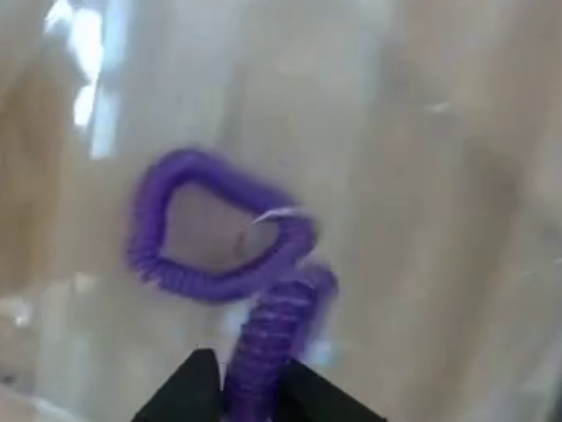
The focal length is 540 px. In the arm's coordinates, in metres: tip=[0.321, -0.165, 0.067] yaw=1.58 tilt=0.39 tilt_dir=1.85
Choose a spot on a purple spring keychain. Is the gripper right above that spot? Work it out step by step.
Purple spring keychain: pixel (266, 353)
Going straight down, the gripper lands at: (162, 299)
Error right in the image ≈ -0.002 m
Error up in the image ≈ 0.009 m (measured parallel to the ground, though from here the point appears below the landing spot)
Image right, in the arm's axes = (cos(yaw), sin(yaw)) = (cos(1.58), sin(1.58)) = (-0.009, 1.000)
Image up, in the arm's axes = (-sin(yaw), cos(yaw)) = (-1.000, -0.009)
Move = error right · image right + error up · image up = -0.002 · (-0.009, 1.000) + 0.009 · (-1.000, -0.009) = (-0.009, -0.002) m
New position = tip + move = (0.321, -0.165) + (-0.009, -0.002) = (0.312, -0.167) m
Length of the move = √((-0.009)² + (-0.002)²) = 0.009 m
Lined up (within 0.02 m)? 0.009 < 0.02, so yes
